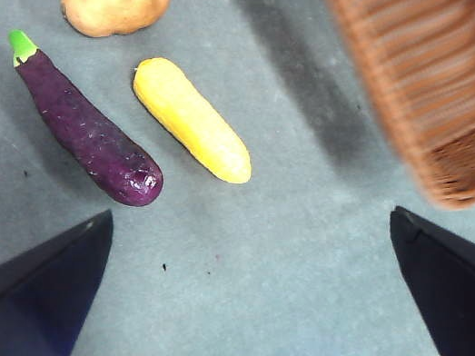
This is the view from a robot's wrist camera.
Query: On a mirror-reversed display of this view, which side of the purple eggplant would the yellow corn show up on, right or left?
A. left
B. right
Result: A
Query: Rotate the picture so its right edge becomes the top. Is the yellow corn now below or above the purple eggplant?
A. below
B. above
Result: B
